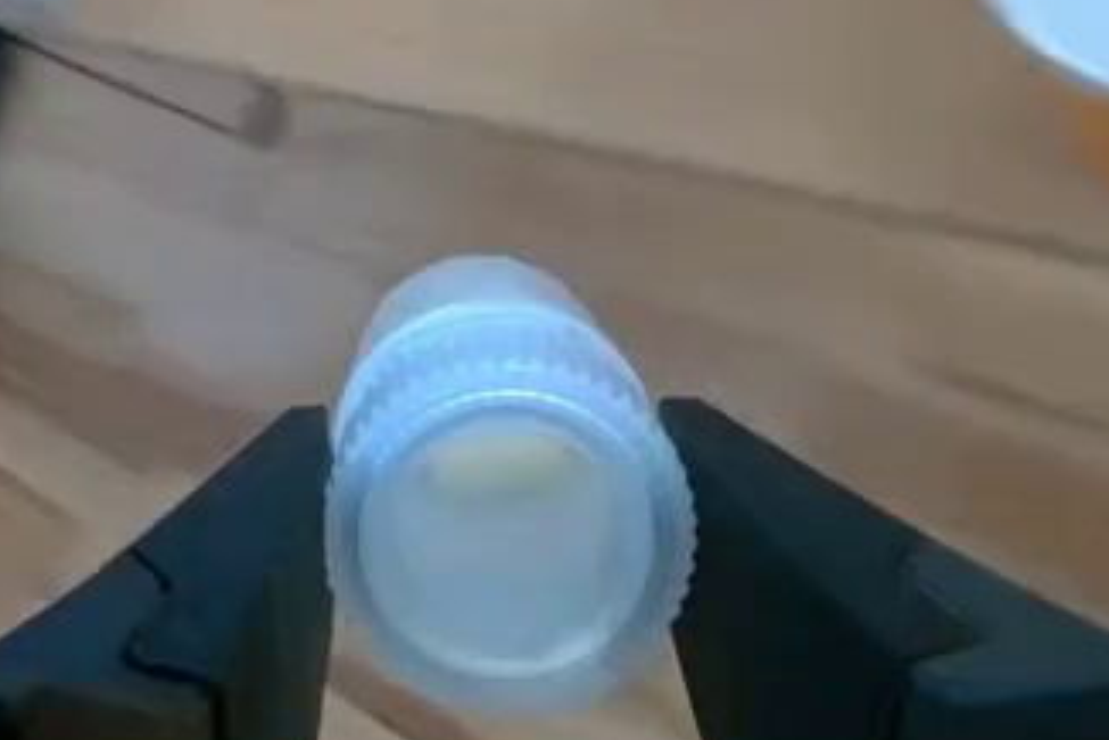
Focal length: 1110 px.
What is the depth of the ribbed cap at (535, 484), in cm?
8.7
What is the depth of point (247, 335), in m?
0.477
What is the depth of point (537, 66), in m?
0.237
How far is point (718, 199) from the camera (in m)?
0.372
